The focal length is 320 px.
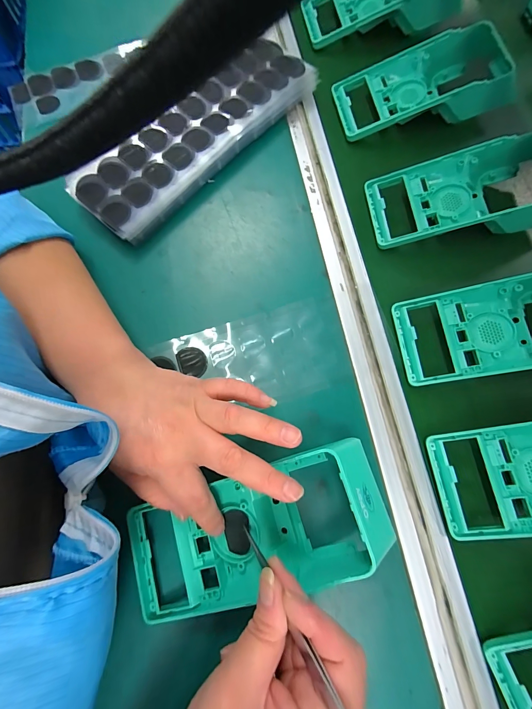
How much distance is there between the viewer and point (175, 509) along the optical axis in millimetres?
221

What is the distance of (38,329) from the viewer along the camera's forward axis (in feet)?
0.765

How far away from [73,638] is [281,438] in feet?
0.423

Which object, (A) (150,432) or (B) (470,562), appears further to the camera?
(B) (470,562)

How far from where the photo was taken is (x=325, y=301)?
305 millimetres

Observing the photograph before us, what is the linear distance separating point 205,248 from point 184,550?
10.43 inches

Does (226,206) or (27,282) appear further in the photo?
(226,206)

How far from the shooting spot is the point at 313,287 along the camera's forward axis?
1.014 ft

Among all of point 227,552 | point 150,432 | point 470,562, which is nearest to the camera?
point 150,432

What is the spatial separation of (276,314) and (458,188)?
0.226 metres

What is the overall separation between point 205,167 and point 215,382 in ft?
0.772

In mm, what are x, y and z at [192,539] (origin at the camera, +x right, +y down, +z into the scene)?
(-54, 136, 236)

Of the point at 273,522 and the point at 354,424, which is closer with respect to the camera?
the point at 273,522

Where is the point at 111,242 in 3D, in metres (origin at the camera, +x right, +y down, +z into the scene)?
(-0.161, -0.116, 0.334)

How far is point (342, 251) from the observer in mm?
320

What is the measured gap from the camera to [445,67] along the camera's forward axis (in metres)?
0.372

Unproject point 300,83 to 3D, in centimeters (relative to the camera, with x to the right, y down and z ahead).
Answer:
(3.9, -30.4, 36.0)

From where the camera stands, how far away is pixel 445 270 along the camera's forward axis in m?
0.324

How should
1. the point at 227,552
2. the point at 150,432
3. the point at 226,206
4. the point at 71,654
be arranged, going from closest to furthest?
the point at 71,654 < the point at 150,432 < the point at 227,552 < the point at 226,206

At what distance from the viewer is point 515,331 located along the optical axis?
0.283 meters

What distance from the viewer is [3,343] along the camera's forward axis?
187 mm

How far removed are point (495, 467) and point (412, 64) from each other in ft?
1.407

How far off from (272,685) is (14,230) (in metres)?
0.334
